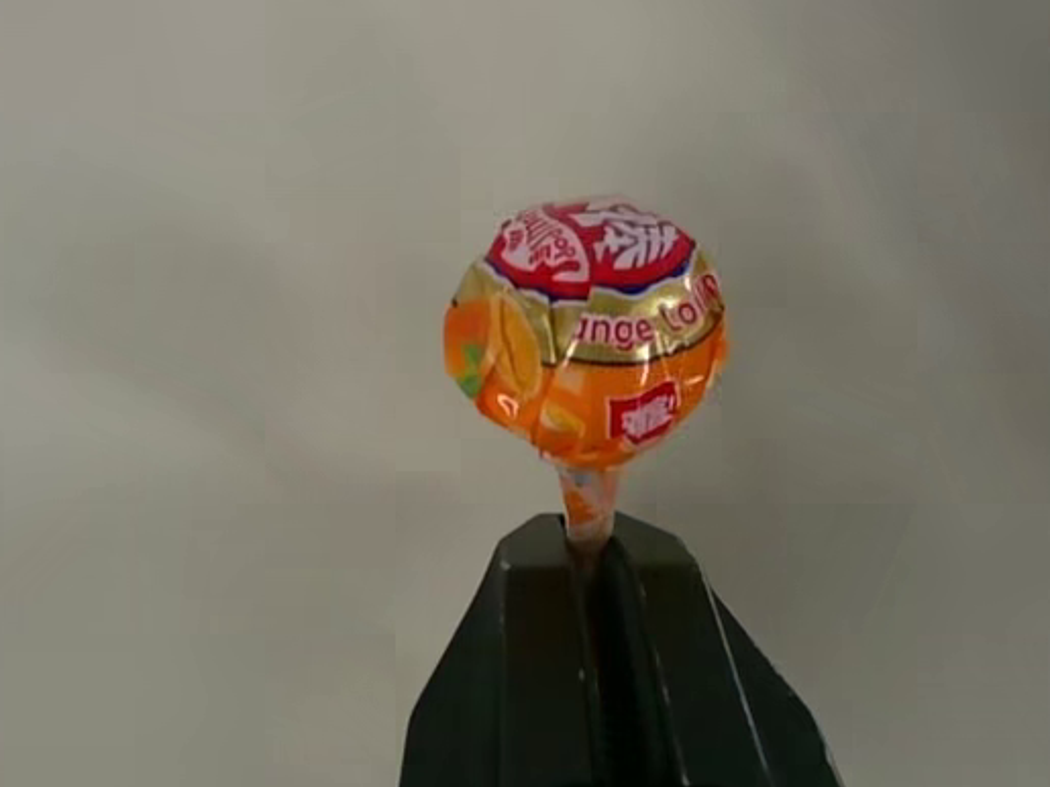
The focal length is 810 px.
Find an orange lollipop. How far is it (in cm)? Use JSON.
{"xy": [584, 333], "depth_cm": 7.6}
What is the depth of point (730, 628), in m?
0.07
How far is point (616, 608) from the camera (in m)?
0.08
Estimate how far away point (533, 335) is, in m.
0.08
